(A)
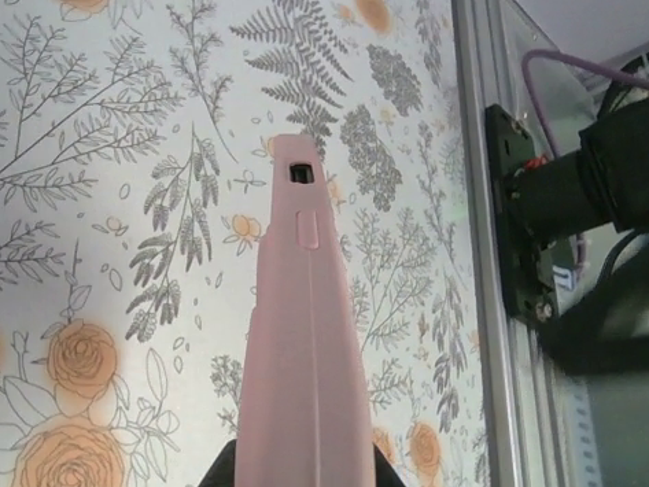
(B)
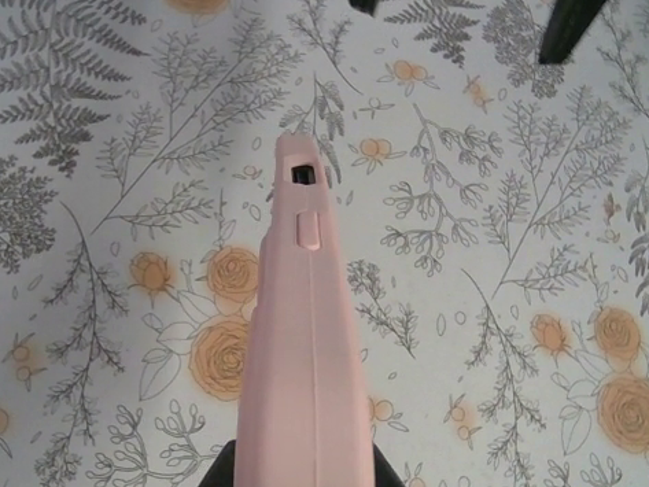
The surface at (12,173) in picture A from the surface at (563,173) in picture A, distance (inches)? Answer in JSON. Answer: {"estimate_in": 15.3}
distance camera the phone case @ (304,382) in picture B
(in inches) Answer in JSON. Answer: {"estimate_in": 2.5}
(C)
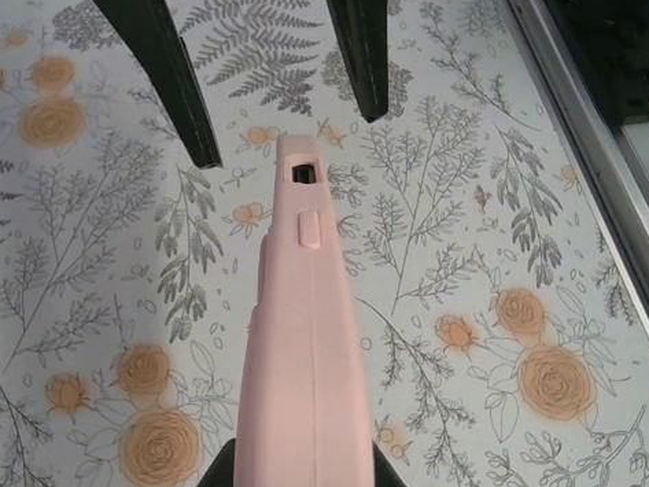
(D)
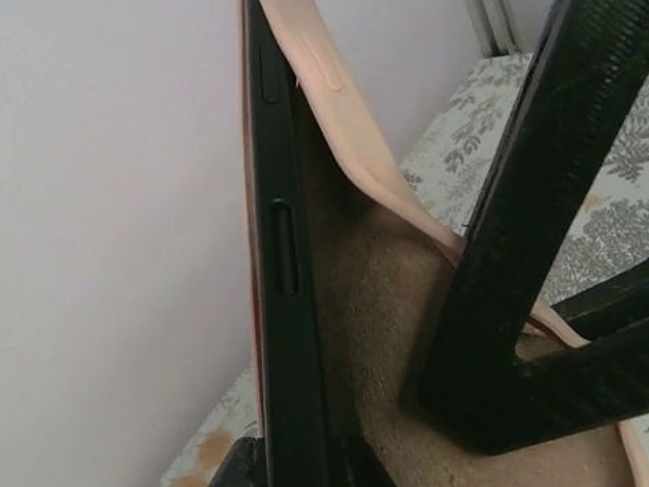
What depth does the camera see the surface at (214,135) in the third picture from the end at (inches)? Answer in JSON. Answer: {"estimate_in": 12.2}
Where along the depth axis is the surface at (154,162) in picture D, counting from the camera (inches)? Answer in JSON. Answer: {"estimate_in": 15.3}
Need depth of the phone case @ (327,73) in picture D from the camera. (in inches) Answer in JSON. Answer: {"estimate_in": 3.9}
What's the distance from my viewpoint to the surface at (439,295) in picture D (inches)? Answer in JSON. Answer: {"estimate_in": 3.5}
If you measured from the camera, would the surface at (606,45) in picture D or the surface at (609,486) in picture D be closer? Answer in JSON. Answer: {"estimate": "surface at (606,45) in picture D"}
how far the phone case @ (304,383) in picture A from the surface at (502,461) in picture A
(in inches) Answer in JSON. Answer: {"estimate_in": 14.6}
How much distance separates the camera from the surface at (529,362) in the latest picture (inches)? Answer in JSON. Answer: {"estimate_in": 3.4}
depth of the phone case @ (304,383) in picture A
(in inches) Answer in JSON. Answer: {"estimate_in": 2.7}
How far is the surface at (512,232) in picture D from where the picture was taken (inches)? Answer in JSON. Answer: {"estimate_in": 3.0}
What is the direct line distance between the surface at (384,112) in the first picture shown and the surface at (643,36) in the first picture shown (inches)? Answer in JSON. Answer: {"estimate_in": 20.1}
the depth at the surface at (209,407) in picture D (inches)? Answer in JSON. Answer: {"estimate_in": 17.5}
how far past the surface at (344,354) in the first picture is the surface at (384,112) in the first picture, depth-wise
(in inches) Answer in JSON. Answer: {"estimate_in": 13.7}
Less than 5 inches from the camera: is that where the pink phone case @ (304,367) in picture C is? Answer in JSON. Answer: {"estimate": true}
